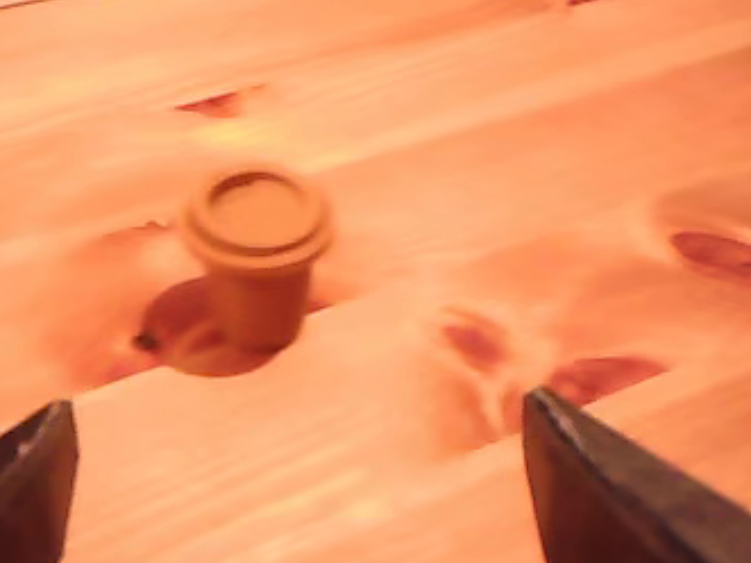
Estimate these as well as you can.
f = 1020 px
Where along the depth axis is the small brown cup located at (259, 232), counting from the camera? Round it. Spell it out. Nineteen centimetres
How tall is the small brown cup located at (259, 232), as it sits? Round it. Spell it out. Three centimetres
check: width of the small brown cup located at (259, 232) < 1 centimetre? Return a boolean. False
